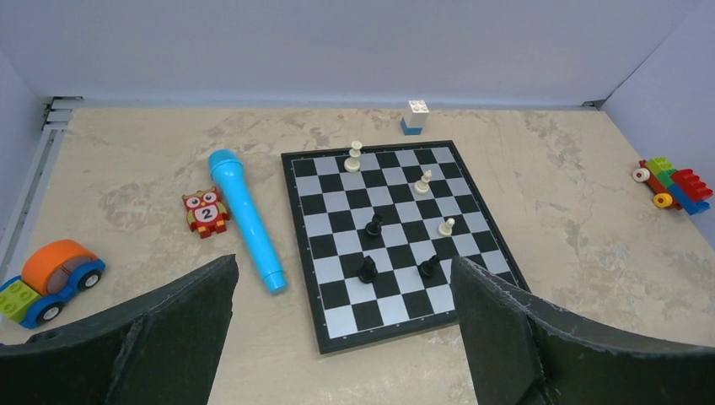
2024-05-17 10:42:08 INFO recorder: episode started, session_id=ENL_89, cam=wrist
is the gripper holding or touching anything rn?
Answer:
Nothing held, fingers are open
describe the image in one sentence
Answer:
A wrist-camera view of a stone-patterned tabletop with a chessboard holding a few black and white pieces, surrounded by a blue toy microphone, a red owl-shaped block with a 2 on it, toy vehicles and some small blocks, with two dark gripper fingers in front.
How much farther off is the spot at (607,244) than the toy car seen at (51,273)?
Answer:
Depth difference is 0.238 m.
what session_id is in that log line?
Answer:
The session_id is ENL_89.
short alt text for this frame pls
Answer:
Chessboard and toys on a tabletop
